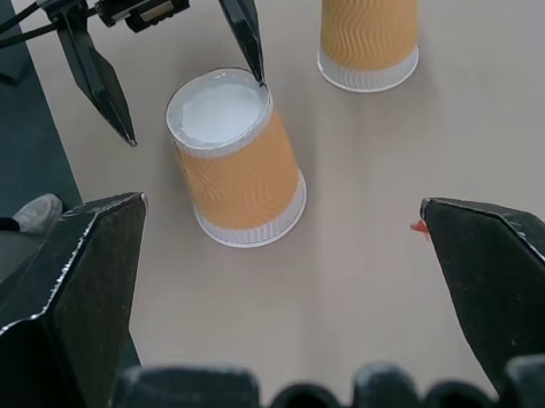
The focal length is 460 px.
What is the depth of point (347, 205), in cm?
28.4
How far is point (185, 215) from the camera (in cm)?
29.9
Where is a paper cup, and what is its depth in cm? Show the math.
Position in the image: (368, 53)
Edges: (323, 8), (416, 8)
Size in the image = 416 - 323 = 93 px
True size ≈ 5.9 cm
Depth = focal length · true size / size in the image = 460 · 5.9 / 93 = 29.2 cm
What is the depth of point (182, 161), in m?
0.240
